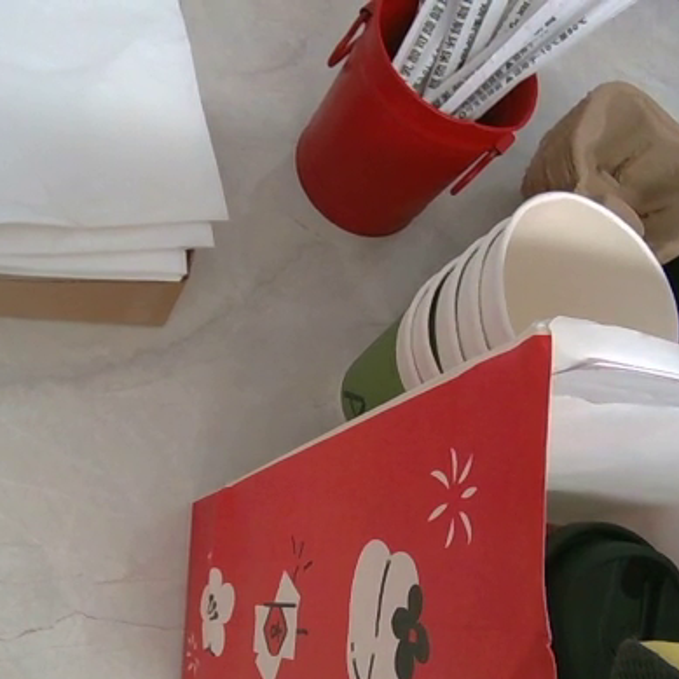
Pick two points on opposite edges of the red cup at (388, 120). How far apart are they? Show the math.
Physical size ≈ 9.2 cm
Edge pixels: (332, 84), (473, 175)
Size in the image = √((473 − 332)² + (175 − 84)²) = 168 px
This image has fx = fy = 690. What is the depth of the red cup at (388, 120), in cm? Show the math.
Distance = focal length × physical size / size in the image = 690 × 9.2 / 168 = 37.8 cm
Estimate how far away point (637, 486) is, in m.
0.286
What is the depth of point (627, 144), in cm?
45.0
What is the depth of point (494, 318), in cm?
24.3
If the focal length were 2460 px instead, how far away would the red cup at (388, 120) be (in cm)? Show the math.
Distance = focal length × physical size / size in the image = 2460 × 9.2 / 168 = 134.7 cm
